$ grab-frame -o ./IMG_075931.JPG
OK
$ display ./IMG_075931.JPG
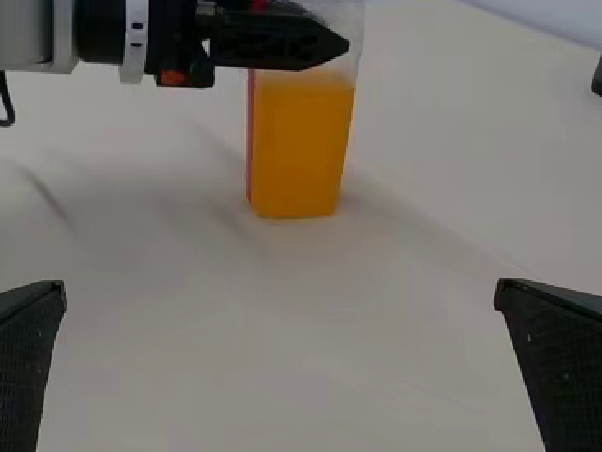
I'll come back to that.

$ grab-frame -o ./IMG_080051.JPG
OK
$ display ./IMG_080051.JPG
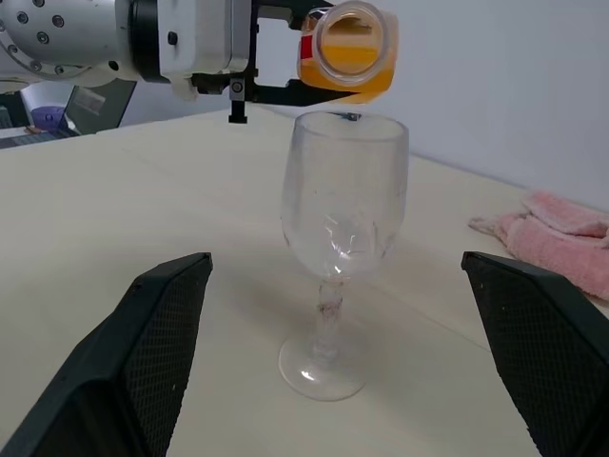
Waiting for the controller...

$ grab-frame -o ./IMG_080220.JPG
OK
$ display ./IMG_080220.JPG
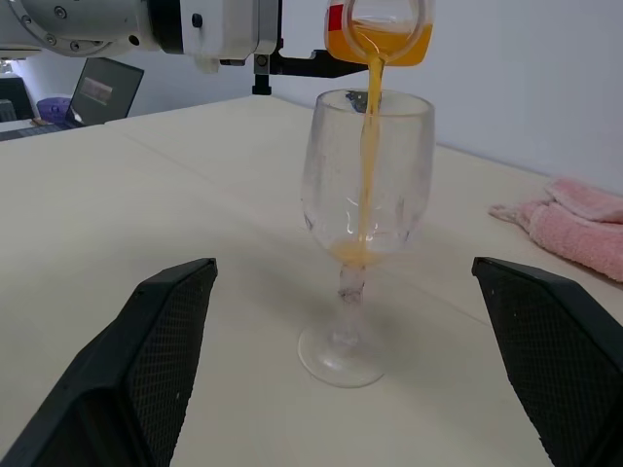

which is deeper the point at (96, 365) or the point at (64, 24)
The point at (64, 24)

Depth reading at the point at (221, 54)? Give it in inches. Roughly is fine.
7 in

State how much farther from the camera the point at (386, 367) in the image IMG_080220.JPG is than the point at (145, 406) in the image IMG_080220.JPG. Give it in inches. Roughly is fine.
8 in

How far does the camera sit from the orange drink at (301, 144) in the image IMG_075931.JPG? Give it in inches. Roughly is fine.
14 in

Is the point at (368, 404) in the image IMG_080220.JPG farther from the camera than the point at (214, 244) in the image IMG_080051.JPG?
Nope

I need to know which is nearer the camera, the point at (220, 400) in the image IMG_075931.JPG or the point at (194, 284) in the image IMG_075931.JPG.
The point at (220, 400) in the image IMG_075931.JPG

